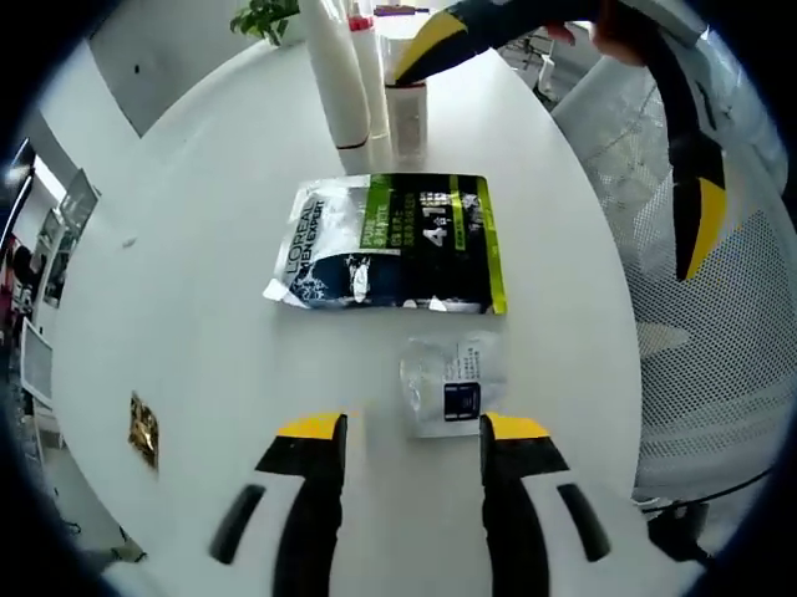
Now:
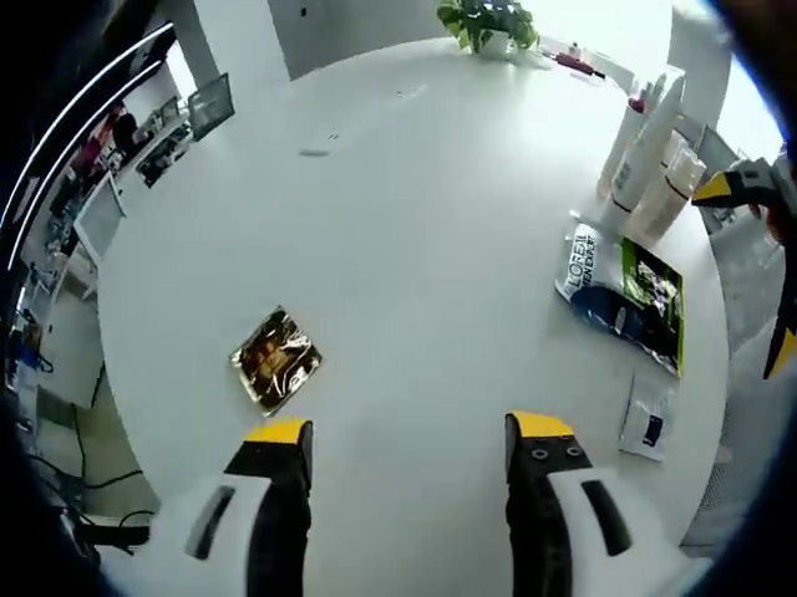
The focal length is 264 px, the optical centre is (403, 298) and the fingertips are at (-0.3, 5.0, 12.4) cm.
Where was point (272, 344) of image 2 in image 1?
[140, 422]
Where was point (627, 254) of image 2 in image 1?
[375, 194]
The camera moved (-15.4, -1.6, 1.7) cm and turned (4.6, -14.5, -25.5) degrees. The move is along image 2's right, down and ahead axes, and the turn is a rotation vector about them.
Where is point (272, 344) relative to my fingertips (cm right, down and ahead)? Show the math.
Same point in image 1: (140, 422)
Lens distortion: too large to triangulate
Estimated depth ≈ 17.7 cm
Right of the camera ≈ -9.7 cm
Down from the camera ≈ 3.5 cm
From the fingertips = (right, down, depth) - fingertips = (-9.7, 3.5, 17.7) - (-0.3, 5.0, 12.4) = (-9.4, -1.5, 5.3) cm
Between the fingers? no
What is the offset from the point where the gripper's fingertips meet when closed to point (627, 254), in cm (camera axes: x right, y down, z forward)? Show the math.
Same point in image 1: (375, 194)
Lens distortion: too large to triangulate
Estimated depth ≈ 18.0 cm
Right of the camera ≈ 21.3 cm
Down from the camera ≈ -4.2 cm
From the fingertips = (right, down, depth) - fingertips = (21.3, -4.2, 18.0) - (-0.3, 5.0, 12.4) = (21.6, -9.2, 5.6) cm
Between the fingers? no
